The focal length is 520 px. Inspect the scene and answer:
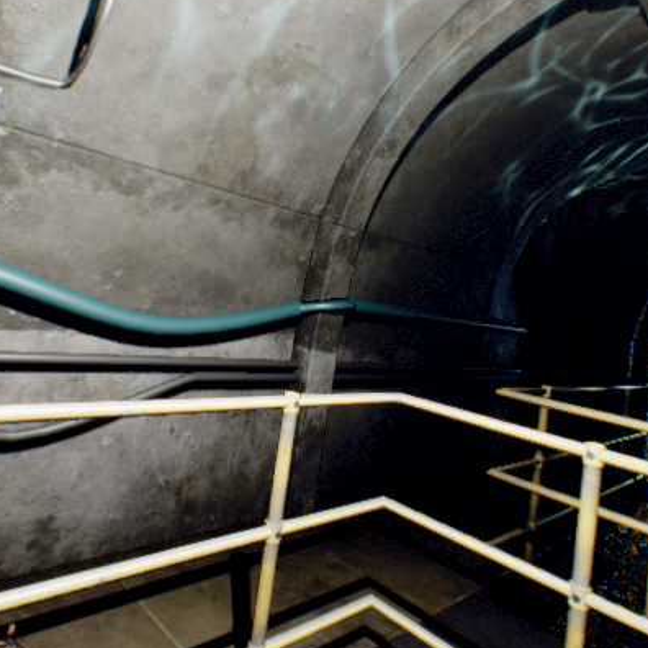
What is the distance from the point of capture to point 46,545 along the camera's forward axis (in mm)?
2929

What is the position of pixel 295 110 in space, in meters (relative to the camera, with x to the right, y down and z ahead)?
(-0.19, -1.39, 3.24)

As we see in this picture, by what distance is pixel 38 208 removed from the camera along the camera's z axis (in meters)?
2.55

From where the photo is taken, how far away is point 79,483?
3.00 meters

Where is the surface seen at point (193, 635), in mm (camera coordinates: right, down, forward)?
(-617, 1434, 2618)

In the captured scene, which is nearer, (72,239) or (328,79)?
(72,239)

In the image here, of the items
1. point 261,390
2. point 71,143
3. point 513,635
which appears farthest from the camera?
point 261,390

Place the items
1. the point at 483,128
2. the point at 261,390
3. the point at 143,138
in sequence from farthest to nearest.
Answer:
the point at 483,128 > the point at 261,390 > the point at 143,138

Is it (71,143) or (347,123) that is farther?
(347,123)

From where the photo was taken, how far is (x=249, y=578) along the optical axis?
10.4ft

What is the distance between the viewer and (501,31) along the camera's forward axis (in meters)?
3.11

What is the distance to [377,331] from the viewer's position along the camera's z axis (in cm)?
467

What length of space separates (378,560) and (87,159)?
3056mm

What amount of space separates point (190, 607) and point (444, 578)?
5.34 ft

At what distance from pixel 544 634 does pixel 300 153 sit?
3190mm

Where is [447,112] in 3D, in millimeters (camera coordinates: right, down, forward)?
(951, -1658, 3923)

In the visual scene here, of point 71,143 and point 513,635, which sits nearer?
point 71,143

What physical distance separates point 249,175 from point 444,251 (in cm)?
244

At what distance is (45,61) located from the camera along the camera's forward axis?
2297mm

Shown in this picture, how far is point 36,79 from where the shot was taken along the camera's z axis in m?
2.29

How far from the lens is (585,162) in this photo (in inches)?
211

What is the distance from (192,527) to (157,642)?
1075 millimetres

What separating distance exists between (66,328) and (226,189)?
1.25 meters
